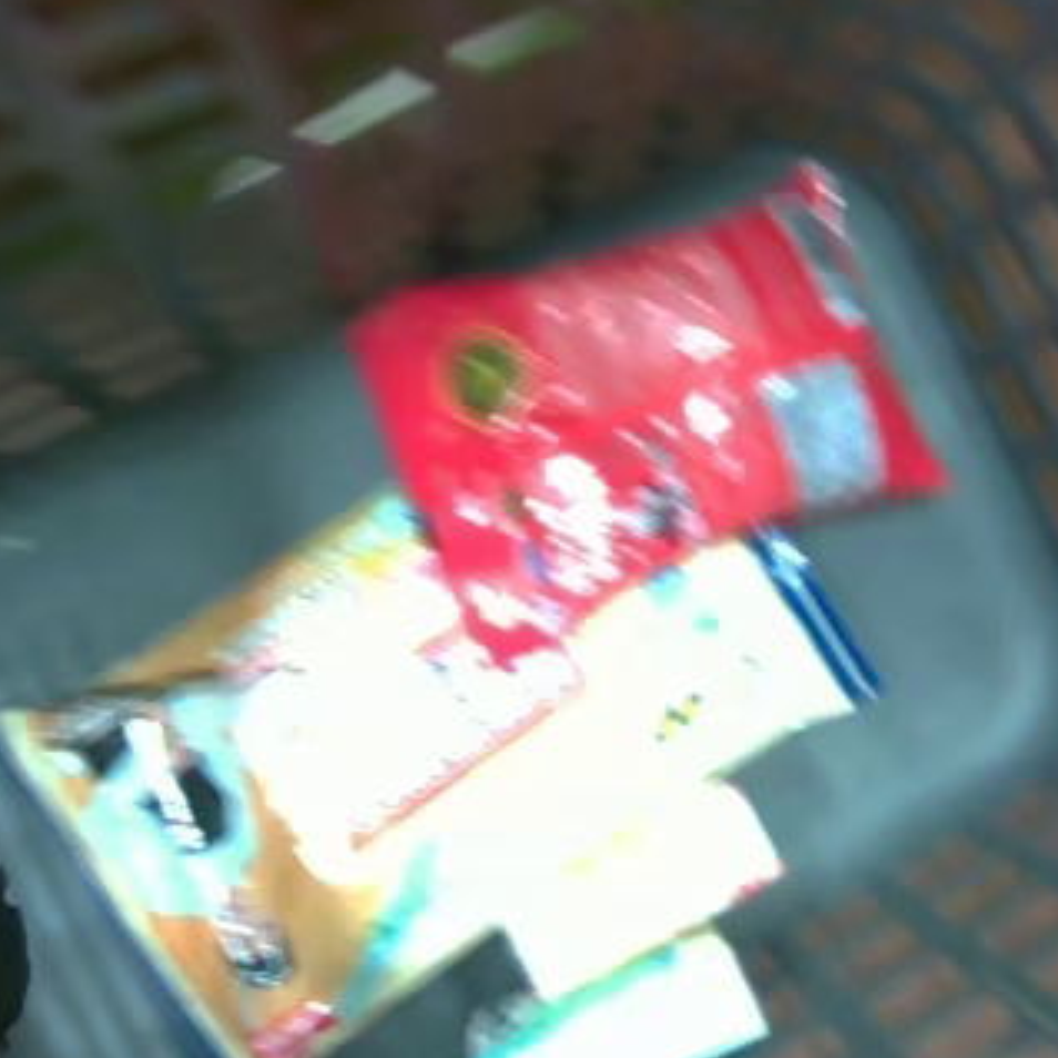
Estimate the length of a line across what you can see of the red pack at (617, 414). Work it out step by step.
Real size ≈ 14.9 cm
Edge pixels: (407, 494), (868, 320)
Size in the image = √((868 - 407)² + (494 - 320)²) = 493 px
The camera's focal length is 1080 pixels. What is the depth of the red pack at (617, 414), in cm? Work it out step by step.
Distance from the camera = focal length × real size / size in the image = 1080 × 14.9 / 493 = 32.6 cm
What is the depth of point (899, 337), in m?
0.358
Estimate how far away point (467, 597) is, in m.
0.307
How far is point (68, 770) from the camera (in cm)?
29.7
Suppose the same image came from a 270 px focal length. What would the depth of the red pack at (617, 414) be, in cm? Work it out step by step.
Distance from the camera = focal length × real size / size in the image = 270 × 14.9 / 493 = 8.2 cm
